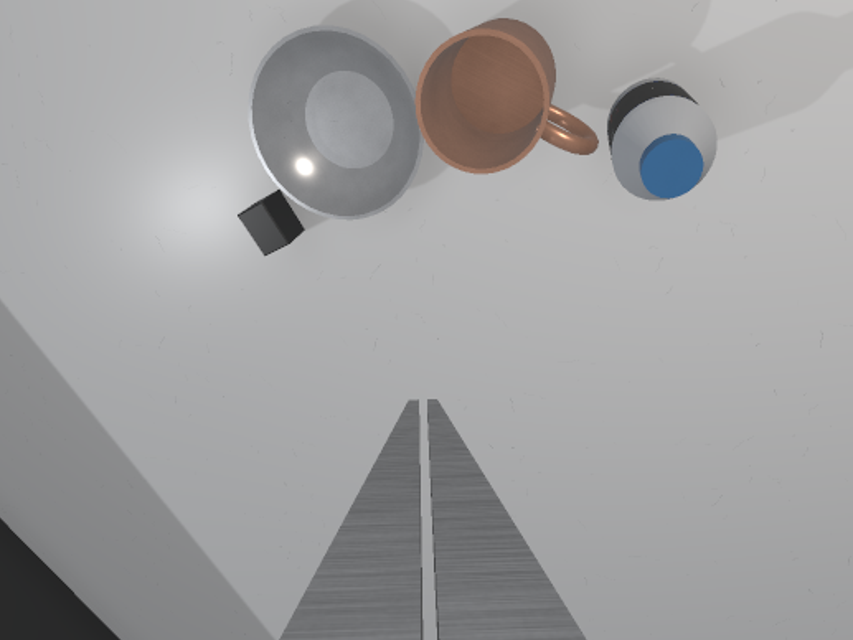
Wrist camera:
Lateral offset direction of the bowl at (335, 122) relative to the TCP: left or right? Left.
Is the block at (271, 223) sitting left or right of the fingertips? Left.
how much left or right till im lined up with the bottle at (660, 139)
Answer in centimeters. 12.5 cm right.
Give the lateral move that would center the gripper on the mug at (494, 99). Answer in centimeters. 5.4 cm right.
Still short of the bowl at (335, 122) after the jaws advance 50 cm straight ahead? No.
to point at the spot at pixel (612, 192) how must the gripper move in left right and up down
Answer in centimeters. 14.3 cm right / 3.7 cm up.
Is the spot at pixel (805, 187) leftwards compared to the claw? No.
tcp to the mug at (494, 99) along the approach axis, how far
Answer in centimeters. 32.6 cm.
